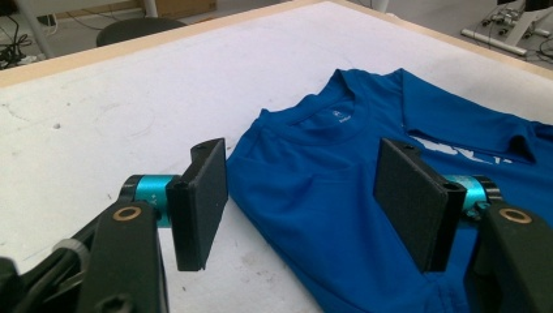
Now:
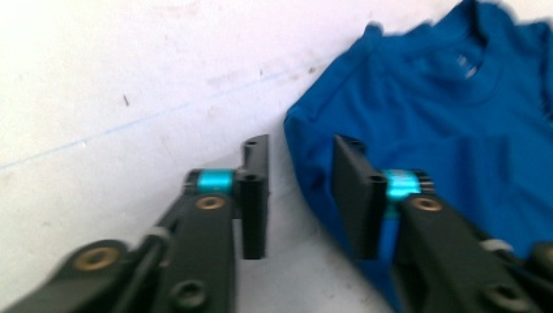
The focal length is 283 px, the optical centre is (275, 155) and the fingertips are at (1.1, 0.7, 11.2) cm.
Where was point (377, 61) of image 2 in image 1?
[268, 132]
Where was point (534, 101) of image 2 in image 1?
[396, 125]
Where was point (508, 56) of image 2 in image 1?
[372, 101]
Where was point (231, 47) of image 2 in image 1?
[173, 148]
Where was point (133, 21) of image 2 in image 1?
[109, 148]
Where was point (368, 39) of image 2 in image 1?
[260, 119]
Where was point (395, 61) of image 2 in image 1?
[283, 128]
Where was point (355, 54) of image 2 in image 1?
[252, 131]
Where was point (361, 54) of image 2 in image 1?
[257, 129]
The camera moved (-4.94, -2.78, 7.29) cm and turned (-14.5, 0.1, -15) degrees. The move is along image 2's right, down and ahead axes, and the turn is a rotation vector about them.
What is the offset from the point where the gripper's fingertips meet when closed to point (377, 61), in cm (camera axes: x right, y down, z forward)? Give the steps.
In image 1: (268, 132)
Lens distortion: small
Corrected for the turn = (268, 132) rotated by (14.5, -0.1, 15) degrees = (283, 56)
Shift in x = 283 − 377 = -94 px
Pixels from centre = 283 − 275 = 8 px
Depth = (focal length × move right − pixels from centre × move ahead) / shift = (283 × (-4.94) − 8 × 7.29) / (-94) = (-1398.02 − 58.32) / (-94) = -1456.34 / (-94) = 15.5 cm
Right of the camera = (x − centre x) × depth / focal length = (377 − 275) × 15.5 / 283 = 5.6 cm
Down from the camera = (y − centre y) × depth / focal length = (61 − 155) × 15.5 / 283 = -5.1 cm
From the fingertips = (right, down, depth) − fingertips = (5.6, -5.1, 15.5) − (1.1, 0.7, 11.2) = (4.5, -5.8, 4.3) cm
Between the fingers? no
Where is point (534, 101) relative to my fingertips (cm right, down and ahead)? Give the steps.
In image 1: (396, 125)
Lens distortion: small
Corrected for the turn = (396, 125) rotated by (14.5, -0.1, 15) degrees = (414, 85)
Shift in x = 414 − 534 = -120 px
Pixels from centre = 414 − 275 = 139 px
Depth = (focal length × move right − pixels from centre × move ahead) / shift = (283 × (-4.94) − 139 × 7.29) / (-120) = (-1398.02 − 1013.31) / (-120) = -2411.33 / (-120) = 20.1 cm
Right of the camera ≈ 18.6 cm
Down from the camera ≈ -3.9 cm
From the fingertips = (right, down, depth) − fingertips = (18.6, -3.9, 20.1) − (1.1, 0.7, 11.2) = (17.5, -4.6, 8.9) cm
Between the fingers? no
